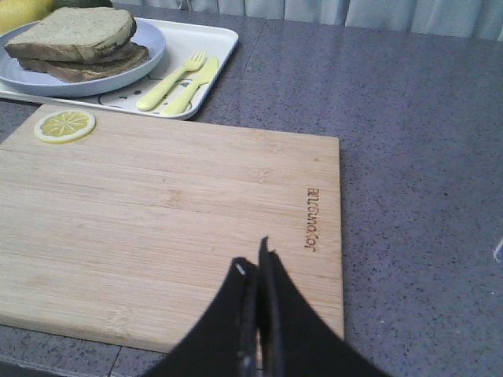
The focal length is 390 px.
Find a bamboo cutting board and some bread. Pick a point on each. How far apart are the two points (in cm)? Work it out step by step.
Bamboo cutting board: pixel (126, 220), depth ≈ 31.4 cm
Bread: pixel (72, 34), depth ≈ 47.2 cm
Offset in the image plane ≈ 23.7 cm
Depth offset = 47.2 - 31.4 = 15.8 cm
Straight-line distance = sqrt(offset in the image plane^2 + depth offset^2) = sqrt(23.7^2 + 15.8^2) = 28.5 cm
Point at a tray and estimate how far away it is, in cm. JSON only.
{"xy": [185, 38], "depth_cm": 62.0}
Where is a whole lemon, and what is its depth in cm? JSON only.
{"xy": [28, 13], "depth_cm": 57.1}
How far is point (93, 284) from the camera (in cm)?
27.0
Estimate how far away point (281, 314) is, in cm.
8.0
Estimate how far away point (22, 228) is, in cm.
30.5
